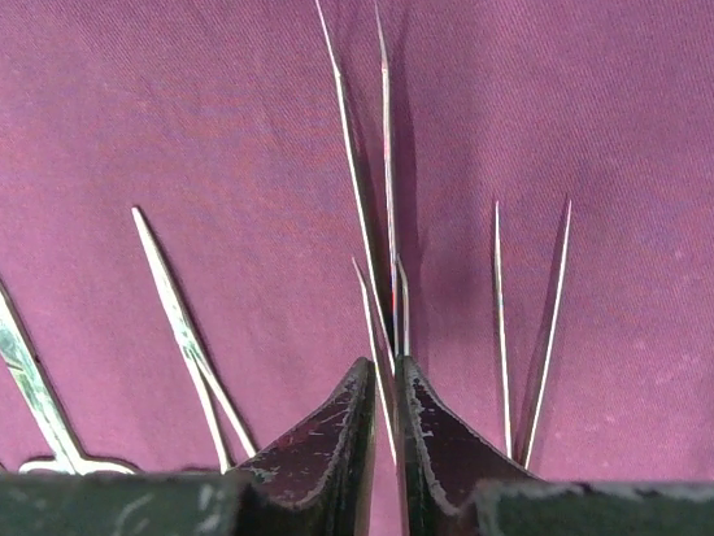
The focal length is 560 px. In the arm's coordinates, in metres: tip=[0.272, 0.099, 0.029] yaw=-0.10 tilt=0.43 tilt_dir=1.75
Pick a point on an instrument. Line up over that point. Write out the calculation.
Instrument: at (69, 460)
Going straight down, the gripper lands at: (391, 340)
Error right in the image ≈ -0.118 m
Error up in the image ≈ -0.063 m
Image right, in the arm's axes = (cos(yaw), sin(yaw)) = (cos(-0.10), sin(-0.10)) = (0.995, -0.100)
Image up, in the arm's axes = (-sin(yaw), cos(yaw)) = (0.100, 0.995)
Move = error right × image right + error up × image up = -0.118 × (0.995, -0.100) + (-0.063) × (0.100, 0.995) = (-0.124, -0.051) m
Goal = tip + move = (0.272, 0.099) + (-0.124, -0.051) = (0.148, 0.048) m
Length of the move = √((-0.124)² + (-0.051)²) = 0.134 m
Already lined up (within 0.02 m)? 0.134 ≥ 0.02, so no
